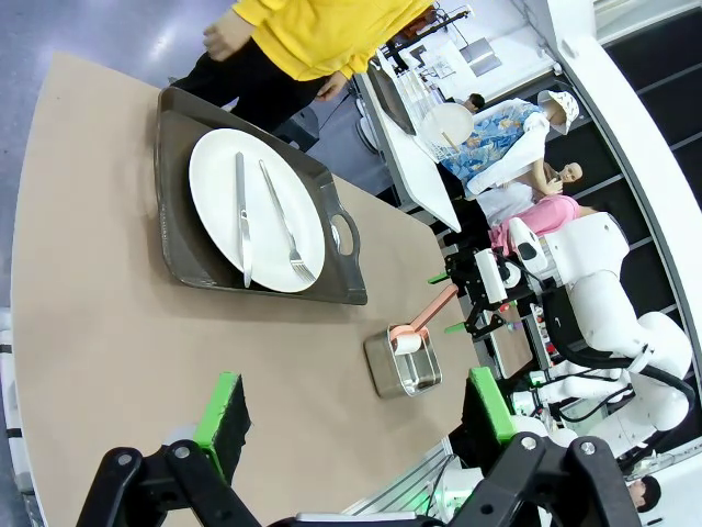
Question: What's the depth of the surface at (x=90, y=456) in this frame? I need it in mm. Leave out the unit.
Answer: 247

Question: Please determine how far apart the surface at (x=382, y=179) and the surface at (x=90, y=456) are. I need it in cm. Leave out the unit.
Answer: 321.1

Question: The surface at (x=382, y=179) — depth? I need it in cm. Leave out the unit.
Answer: 328.9

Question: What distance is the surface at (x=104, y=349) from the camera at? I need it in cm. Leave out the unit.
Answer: 29.9

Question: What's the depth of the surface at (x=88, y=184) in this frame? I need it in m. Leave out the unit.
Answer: 0.338

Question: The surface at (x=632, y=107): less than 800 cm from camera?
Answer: Yep.

